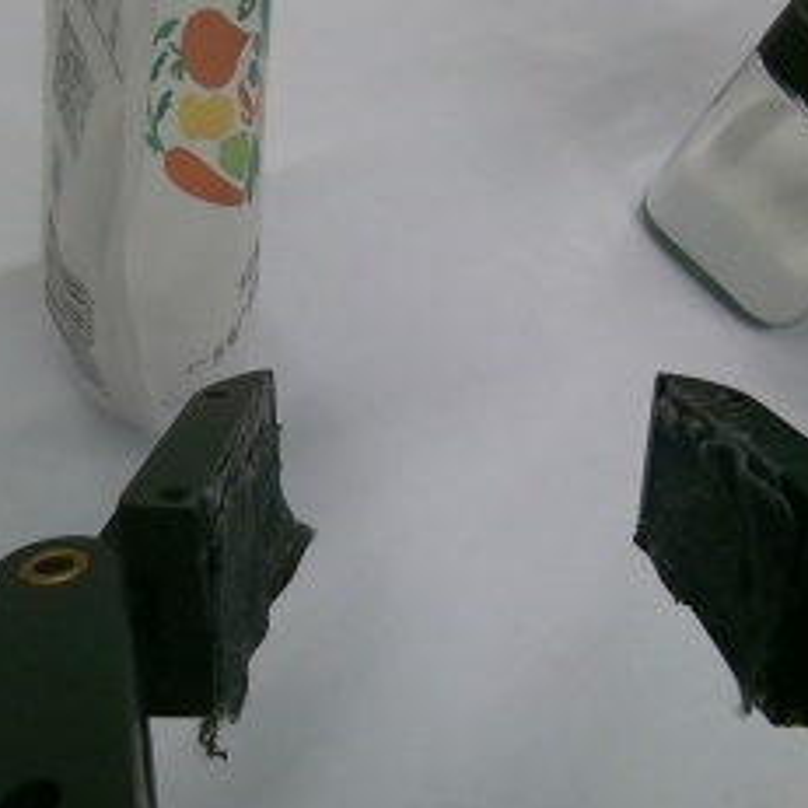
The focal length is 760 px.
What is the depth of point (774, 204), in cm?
23.6
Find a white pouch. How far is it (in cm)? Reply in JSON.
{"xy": [155, 92], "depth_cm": 12.3}
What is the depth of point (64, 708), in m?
0.054
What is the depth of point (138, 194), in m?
0.127
